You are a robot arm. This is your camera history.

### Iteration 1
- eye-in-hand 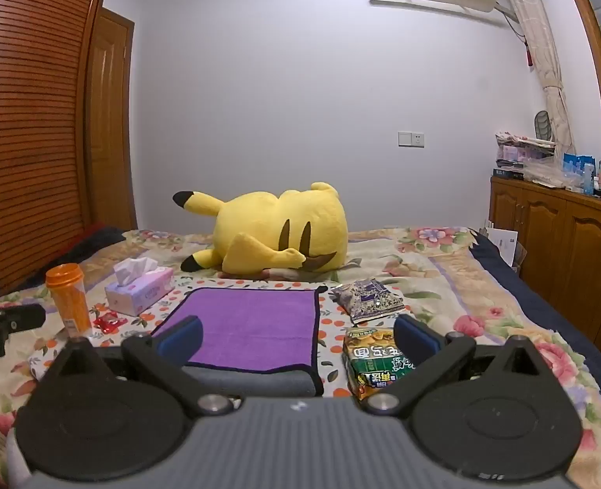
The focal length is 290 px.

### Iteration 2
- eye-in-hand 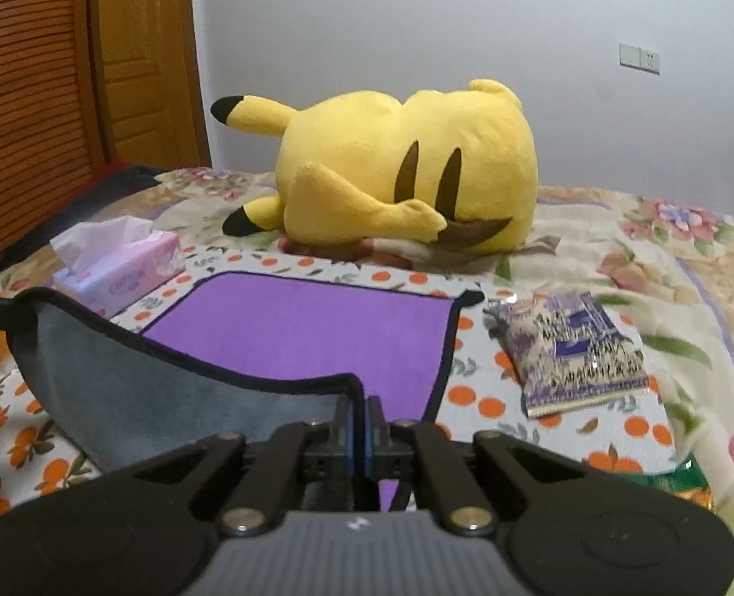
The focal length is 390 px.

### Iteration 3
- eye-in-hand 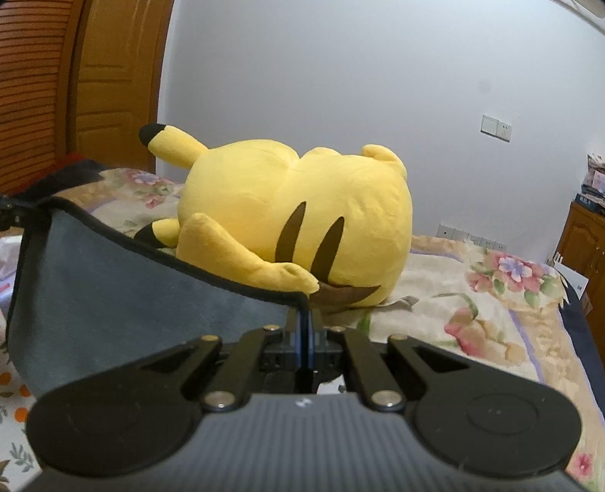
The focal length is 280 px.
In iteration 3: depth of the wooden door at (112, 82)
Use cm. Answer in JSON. {"value_cm": 112.2}
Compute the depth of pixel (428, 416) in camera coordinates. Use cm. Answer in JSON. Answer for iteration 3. {"value_cm": 4.6}
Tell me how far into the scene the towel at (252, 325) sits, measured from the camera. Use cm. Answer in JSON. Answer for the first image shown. {"value_cm": 50.4}
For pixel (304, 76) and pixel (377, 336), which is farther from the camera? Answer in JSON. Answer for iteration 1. {"value": "pixel (304, 76)"}
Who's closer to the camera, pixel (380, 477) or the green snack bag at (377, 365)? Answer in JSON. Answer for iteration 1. {"value": "pixel (380, 477)"}
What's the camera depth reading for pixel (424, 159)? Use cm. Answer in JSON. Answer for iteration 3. {"value_cm": 125.9}
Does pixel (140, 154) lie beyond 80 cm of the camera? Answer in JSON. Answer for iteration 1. {"value": true}
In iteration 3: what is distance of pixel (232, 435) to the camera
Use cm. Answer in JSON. {"value_cm": 4.4}
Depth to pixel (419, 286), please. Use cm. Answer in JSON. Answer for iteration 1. {"value_cm": 67.6}
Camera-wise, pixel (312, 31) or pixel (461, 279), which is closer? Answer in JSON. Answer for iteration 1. {"value": "pixel (461, 279)"}
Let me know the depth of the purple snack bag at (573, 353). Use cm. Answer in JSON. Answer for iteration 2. {"value_cm": 26.3}
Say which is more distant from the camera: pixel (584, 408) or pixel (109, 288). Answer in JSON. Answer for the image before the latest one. {"value": "pixel (109, 288)"}
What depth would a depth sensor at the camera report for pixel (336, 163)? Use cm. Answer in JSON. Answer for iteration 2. {"value_cm": 48.8}
